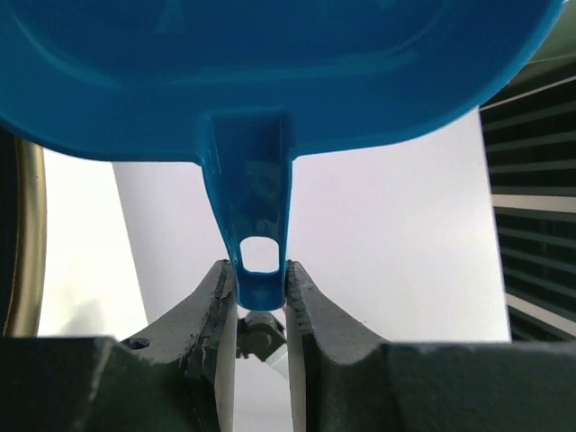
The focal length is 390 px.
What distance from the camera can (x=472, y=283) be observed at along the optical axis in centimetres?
71.2

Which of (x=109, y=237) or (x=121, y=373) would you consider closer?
(x=121, y=373)

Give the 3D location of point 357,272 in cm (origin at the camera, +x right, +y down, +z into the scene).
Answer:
(12.3, 10.0, 70.3)

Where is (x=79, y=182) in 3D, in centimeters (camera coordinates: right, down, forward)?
(-34.8, -5.6, 63.2)

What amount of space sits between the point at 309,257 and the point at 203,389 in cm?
63.1

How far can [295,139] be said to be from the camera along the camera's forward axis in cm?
9.0

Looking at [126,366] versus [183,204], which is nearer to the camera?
[126,366]

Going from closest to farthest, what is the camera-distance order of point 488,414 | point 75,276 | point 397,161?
point 488,414 < point 75,276 < point 397,161

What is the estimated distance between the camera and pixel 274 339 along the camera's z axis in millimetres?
682

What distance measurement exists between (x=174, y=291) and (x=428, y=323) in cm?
49.7

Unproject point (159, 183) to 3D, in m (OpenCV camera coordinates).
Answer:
(-0.257, -0.066, 0.770)

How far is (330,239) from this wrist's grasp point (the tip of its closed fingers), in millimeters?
555

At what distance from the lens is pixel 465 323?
0.717 m

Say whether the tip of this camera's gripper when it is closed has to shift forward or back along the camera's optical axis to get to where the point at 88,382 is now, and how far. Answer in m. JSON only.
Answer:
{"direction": "back", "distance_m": 0.116}

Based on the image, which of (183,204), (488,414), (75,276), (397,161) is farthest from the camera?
(183,204)

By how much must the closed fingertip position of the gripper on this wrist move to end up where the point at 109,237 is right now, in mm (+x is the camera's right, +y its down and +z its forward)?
(-322, 19, 558)

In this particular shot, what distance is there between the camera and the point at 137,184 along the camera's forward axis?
30.30 inches

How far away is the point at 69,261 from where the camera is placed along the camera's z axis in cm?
57.1

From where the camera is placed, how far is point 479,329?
0.719 metres

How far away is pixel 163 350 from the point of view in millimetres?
65

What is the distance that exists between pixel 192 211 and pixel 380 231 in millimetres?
365

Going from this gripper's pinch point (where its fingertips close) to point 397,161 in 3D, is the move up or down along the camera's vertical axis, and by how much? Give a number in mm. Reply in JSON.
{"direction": "up", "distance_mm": 114}

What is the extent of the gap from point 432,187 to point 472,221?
3.68 inches

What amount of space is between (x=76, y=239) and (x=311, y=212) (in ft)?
1.276

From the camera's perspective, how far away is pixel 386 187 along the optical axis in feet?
2.273

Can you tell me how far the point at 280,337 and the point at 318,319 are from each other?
24.71 inches

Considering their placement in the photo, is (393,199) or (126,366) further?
(393,199)
